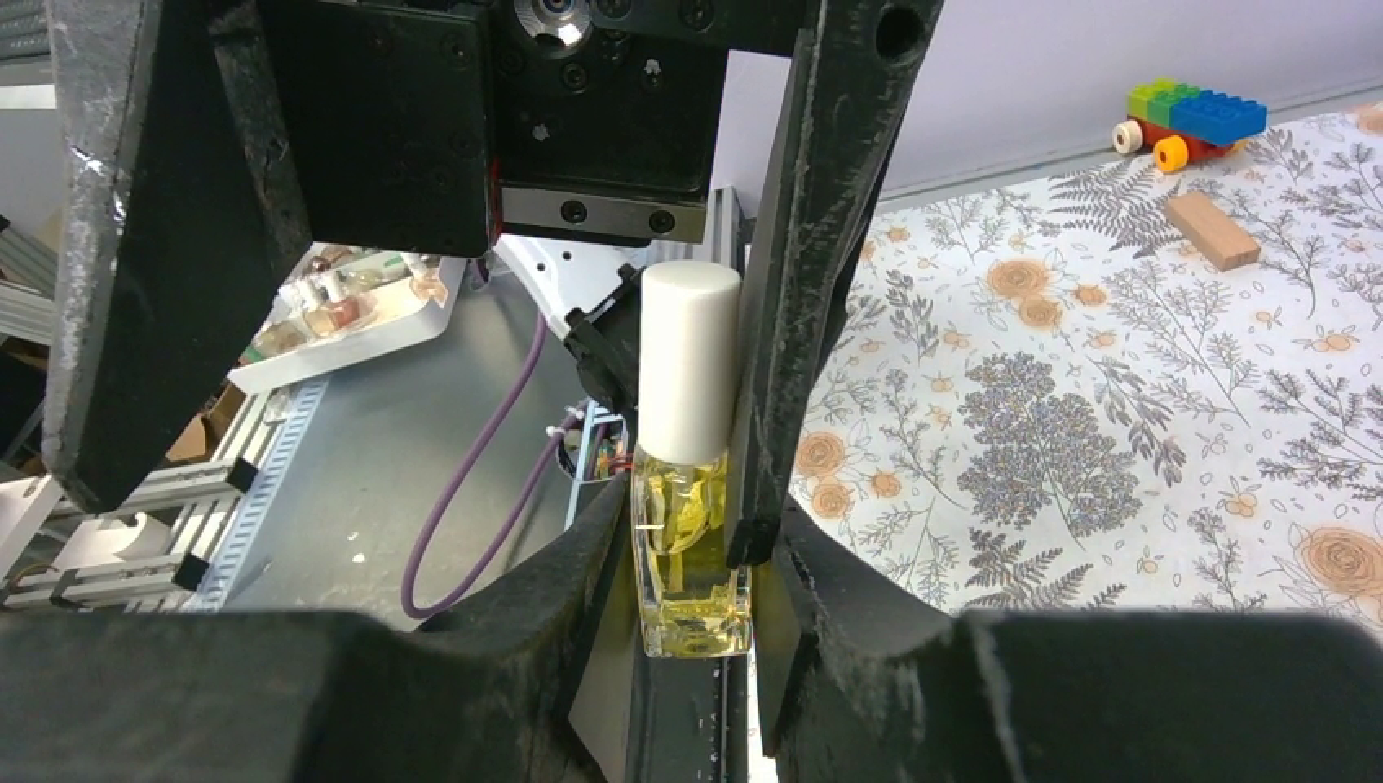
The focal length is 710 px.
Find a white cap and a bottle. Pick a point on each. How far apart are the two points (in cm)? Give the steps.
White cap: pixel (689, 318), depth ≈ 10.5 cm
Bottle: pixel (693, 594), depth ≈ 11.7 cm
Gap across the image ≈ 4.4 cm
Depth gap = 11.7 - 10.5 = 1.2 cm
Distance = √(gap across the image² + depth gap²) = √(4.4² + 1.2²) = 4.6 cm
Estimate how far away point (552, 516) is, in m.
0.567
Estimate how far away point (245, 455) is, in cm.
75.0
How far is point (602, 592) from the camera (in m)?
0.089
